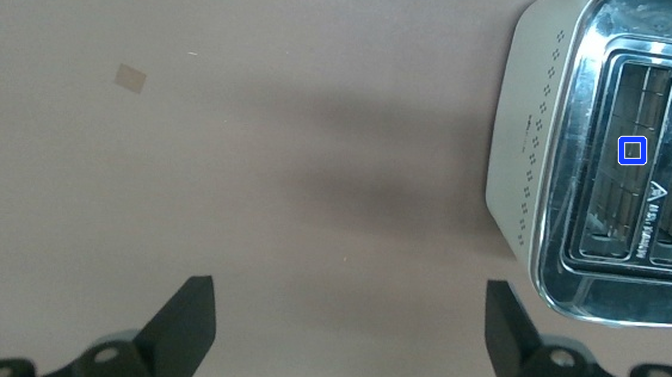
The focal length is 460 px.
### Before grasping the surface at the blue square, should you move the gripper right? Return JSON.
{"result": true}

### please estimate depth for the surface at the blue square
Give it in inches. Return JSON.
{"result_in": 13.2}

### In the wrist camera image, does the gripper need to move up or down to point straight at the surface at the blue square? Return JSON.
{"result": "up"}

